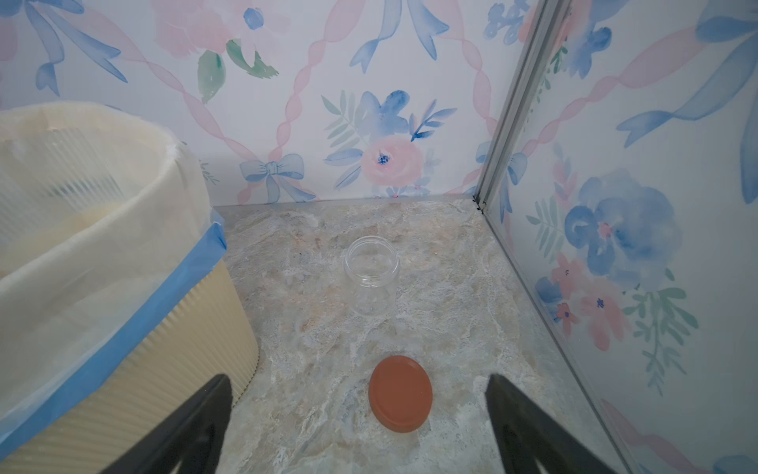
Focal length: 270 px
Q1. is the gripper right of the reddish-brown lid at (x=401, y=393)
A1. no

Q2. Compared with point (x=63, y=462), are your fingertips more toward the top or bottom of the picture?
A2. The fingertips are nearer the top of the picture than point (x=63, y=462).

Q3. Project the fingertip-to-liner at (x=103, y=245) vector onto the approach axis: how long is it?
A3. Something like 62 millimeters.

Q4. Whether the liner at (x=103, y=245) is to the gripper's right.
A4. no

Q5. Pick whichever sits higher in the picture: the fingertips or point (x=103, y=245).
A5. In the picture, point (x=103, y=245) appears higher than the fingertips.

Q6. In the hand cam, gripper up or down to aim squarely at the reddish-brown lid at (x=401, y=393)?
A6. That's a move down.

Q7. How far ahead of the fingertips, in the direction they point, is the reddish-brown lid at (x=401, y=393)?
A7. 162 millimeters ahead.

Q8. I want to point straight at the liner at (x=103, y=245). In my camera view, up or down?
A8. The answer is up.

